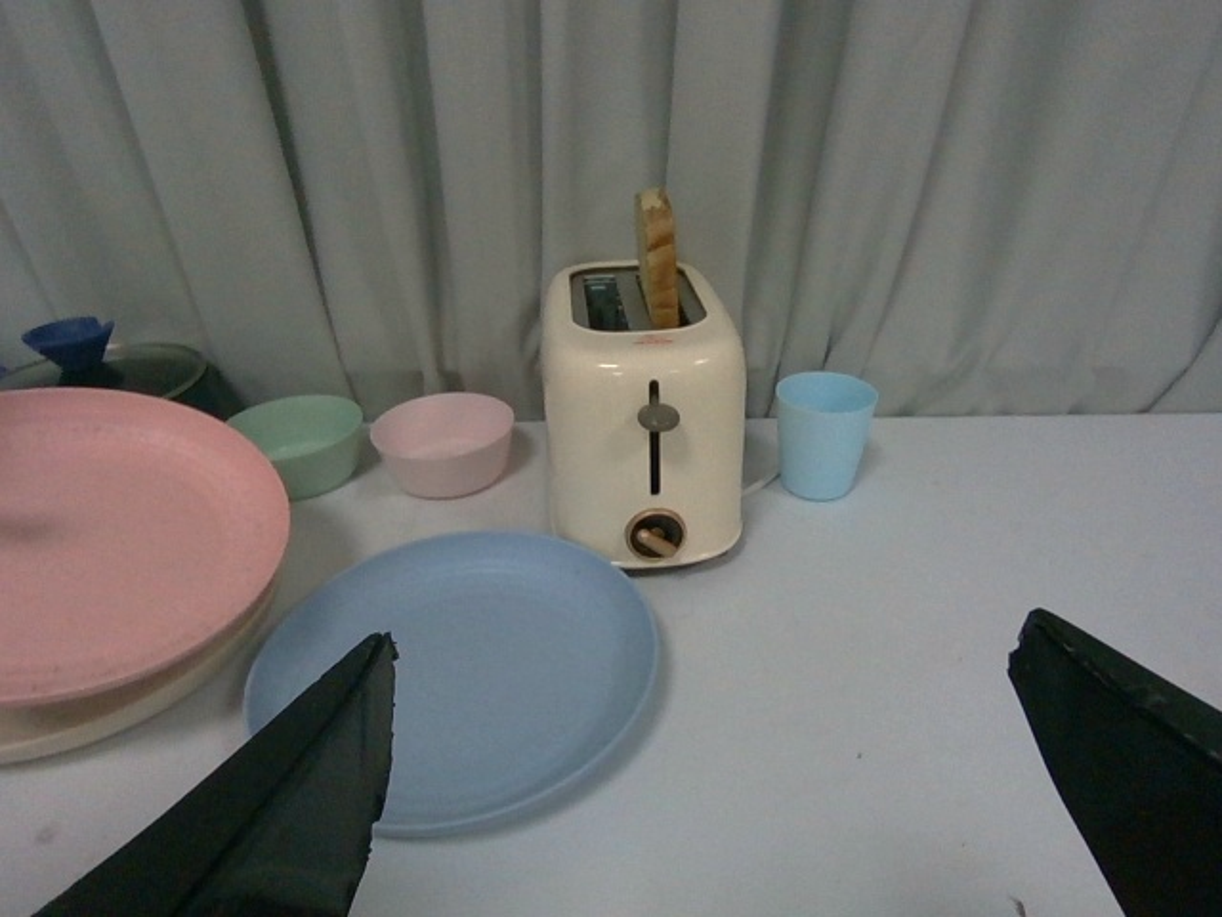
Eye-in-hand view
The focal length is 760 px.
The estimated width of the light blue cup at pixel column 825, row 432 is 68 mm.
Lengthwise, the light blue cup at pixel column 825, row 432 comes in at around 104 mm.
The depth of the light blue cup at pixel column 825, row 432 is 566 mm.
